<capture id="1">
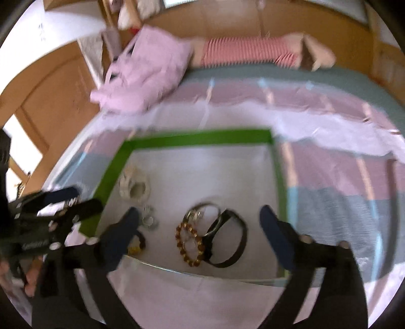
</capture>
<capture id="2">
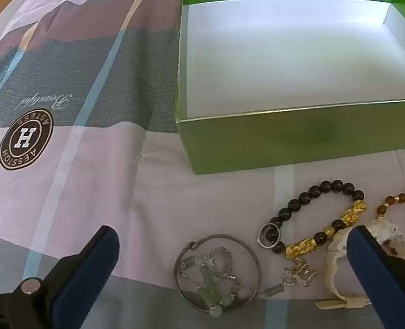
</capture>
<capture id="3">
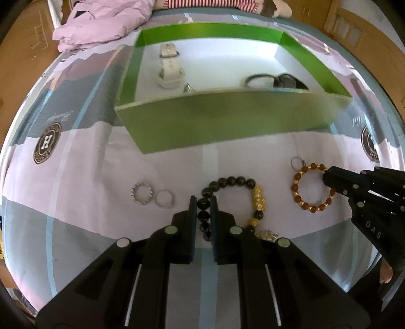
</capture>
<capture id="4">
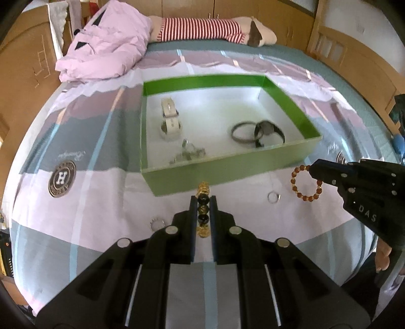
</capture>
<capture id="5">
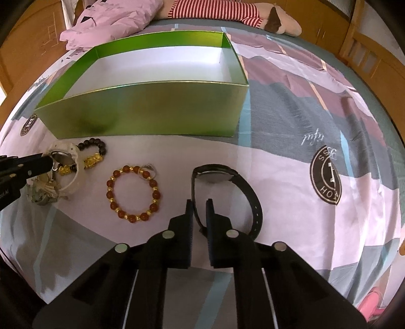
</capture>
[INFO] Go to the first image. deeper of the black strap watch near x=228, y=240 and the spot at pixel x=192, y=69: spot at pixel x=192, y=69
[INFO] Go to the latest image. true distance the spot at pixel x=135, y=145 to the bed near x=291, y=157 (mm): 179
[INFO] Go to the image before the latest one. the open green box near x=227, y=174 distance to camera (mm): 197
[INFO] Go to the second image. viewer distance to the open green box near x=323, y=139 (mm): 182
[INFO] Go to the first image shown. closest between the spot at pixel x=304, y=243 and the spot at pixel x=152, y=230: spot at pixel x=304, y=243
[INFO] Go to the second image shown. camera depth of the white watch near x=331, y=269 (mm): 164
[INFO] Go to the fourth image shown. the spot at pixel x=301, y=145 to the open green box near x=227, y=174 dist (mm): 115
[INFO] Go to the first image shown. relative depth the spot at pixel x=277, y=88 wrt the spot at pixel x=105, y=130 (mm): -63
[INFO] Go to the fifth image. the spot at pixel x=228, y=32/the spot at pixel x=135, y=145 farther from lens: spot at pixel x=228, y=32
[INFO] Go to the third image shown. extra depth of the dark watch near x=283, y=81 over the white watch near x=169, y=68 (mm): 32
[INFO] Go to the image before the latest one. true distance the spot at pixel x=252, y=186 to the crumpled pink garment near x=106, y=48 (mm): 634
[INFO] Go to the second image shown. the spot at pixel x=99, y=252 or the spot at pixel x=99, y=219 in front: spot at pixel x=99, y=252
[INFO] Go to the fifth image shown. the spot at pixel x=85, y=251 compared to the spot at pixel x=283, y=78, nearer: spot at pixel x=85, y=251
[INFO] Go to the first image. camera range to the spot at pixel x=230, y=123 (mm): 344
